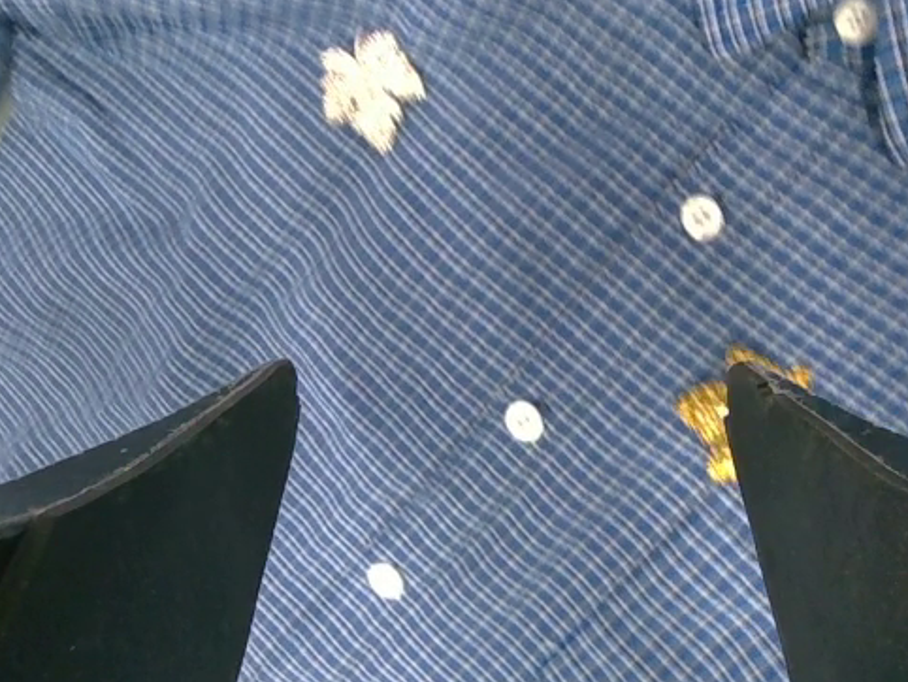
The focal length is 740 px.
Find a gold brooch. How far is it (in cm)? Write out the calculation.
Pixel: (366, 83)
Opposite edges: (342, 123), (396, 40)
Size in the image = sqrt((396 - 342)**2 + (123 - 40)**2) = 99 px
Real size ~ 3.7 cm
Depth = focal length * real size / size in the image = 740 * 3.7 / 99 = 27.7 cm
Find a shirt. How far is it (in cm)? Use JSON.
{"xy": [609, 8], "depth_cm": 24.1}
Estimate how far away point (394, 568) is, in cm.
27.7
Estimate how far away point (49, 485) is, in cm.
8.6
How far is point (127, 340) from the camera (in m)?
0.312
